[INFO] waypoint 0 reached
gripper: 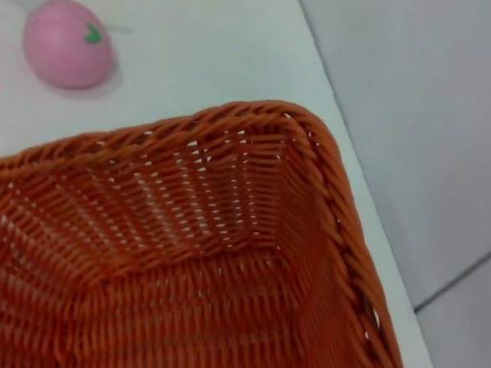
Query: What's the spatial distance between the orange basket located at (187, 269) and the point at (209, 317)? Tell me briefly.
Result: roughly 40 mm
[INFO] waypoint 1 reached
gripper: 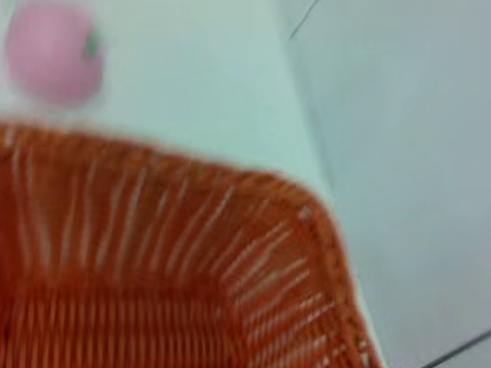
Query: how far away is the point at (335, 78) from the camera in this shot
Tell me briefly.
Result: That's 466 mm.
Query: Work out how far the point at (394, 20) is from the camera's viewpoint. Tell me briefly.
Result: Estimated at 407 mm.
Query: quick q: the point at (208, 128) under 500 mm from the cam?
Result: Yes.
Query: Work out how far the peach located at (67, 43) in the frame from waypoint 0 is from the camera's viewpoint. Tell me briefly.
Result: 374 mm.
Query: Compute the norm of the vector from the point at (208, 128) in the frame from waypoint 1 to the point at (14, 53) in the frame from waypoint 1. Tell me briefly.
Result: Around 162 mm, point to point.
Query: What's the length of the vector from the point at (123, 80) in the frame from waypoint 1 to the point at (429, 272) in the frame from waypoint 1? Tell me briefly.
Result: 282 mm or so.
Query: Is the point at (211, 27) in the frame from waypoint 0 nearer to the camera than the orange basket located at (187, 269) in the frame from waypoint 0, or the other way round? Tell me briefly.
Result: I'd say the orange basket located at (187, 269) in the frame from waypoint 0.
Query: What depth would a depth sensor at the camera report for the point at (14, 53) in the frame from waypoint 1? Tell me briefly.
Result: That's 330 mm.
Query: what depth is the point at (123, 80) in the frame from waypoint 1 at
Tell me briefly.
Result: Looks like 415 mm.
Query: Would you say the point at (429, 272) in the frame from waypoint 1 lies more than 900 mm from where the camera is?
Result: No.
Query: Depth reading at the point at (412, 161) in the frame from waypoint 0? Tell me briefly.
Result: 386 mm or so.
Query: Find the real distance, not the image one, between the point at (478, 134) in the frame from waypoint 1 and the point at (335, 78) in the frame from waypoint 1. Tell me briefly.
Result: Somewhere around 169 mm.
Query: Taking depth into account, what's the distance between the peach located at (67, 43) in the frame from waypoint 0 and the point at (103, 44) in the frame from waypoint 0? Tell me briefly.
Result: Roughly 29 mm.
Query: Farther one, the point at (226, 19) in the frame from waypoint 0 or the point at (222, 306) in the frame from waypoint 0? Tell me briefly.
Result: The point at (226, 19) in the frame from waypoint 0 is farther.
